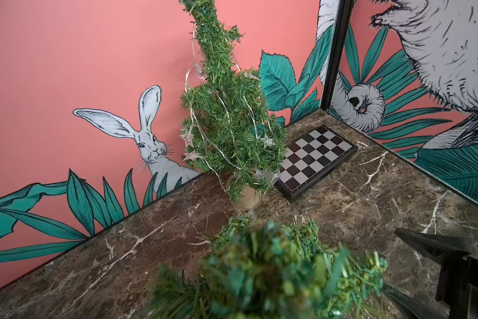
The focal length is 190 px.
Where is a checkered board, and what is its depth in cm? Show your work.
Position in the image: (321, 149)
Edges: (295, 140), (324, 176)
Size in the image = sqrt((324 - 295)^2 + (176 - 140)^2) = 46 px
True size ≈ 15.1 cm
Depth = focal length * true size / size in the image = 190 * 15.1 / 46 = 62.4 cm
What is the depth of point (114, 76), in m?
0.379
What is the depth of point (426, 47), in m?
0.476
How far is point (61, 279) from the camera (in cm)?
44.8
